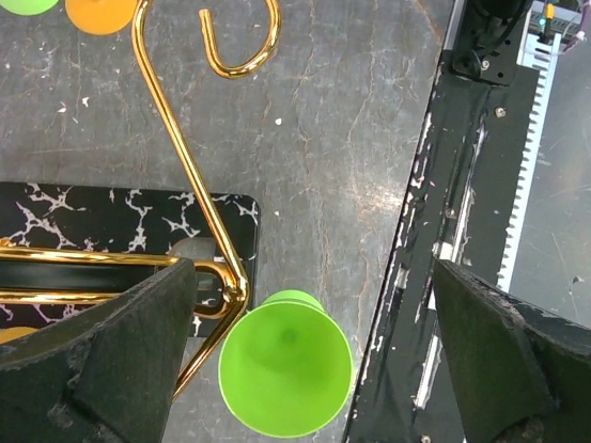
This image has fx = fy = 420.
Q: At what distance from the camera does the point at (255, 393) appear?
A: roughly 29.8 centimeters
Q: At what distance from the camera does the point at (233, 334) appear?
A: roughly 27.9 centimeters
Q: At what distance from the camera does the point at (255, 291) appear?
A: roughly 42.7 centimeters
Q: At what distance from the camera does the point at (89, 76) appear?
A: roughly 44.6 centimeters
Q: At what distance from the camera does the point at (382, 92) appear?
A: roughly 44.6 centimeters
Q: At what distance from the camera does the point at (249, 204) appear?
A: roughly 41.8 centimeters
